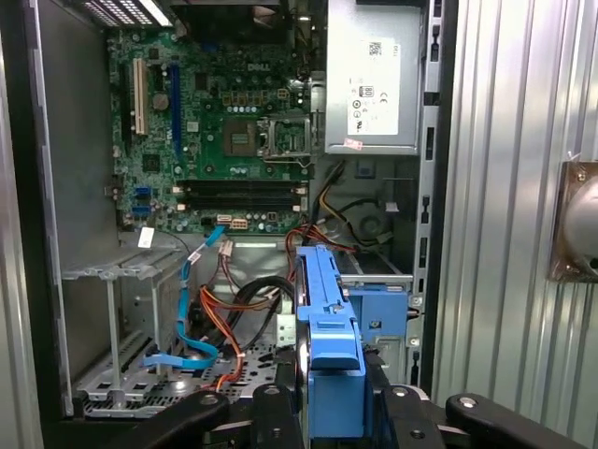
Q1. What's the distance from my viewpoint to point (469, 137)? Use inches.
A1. 18.3 inches

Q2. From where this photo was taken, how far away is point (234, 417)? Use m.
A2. 0.105 meters

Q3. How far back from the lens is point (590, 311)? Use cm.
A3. 49.1 centimeters

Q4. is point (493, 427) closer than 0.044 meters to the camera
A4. No

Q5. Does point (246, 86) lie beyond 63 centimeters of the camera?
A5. No

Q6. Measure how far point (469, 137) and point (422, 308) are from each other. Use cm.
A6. 25.5 centimeters

